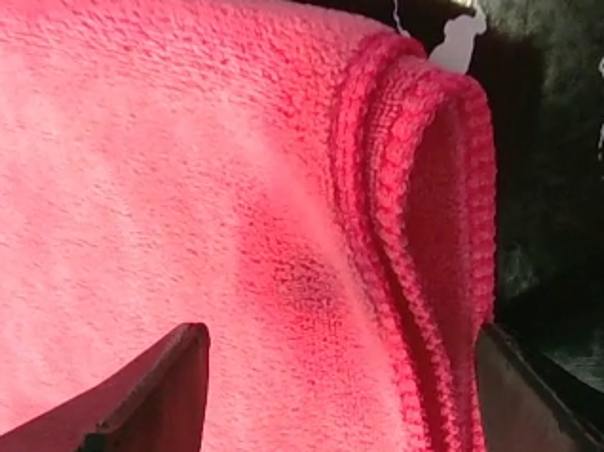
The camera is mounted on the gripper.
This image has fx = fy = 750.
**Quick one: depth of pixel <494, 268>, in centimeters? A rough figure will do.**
14

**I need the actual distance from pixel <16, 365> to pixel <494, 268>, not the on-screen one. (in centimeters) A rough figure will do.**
16

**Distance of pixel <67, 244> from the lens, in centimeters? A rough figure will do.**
19

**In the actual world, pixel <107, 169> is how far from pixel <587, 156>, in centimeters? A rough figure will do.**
10

